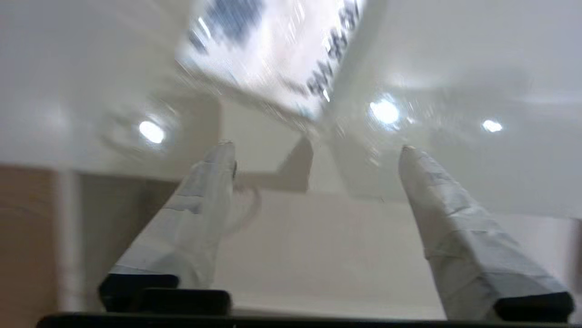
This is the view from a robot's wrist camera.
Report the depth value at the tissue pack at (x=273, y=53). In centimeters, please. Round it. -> 21
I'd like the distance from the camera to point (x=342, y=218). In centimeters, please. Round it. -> 48
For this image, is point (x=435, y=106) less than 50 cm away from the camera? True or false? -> true
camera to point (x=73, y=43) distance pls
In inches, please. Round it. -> 9
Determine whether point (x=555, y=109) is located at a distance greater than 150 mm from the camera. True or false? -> true
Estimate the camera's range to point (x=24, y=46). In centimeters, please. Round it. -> 24
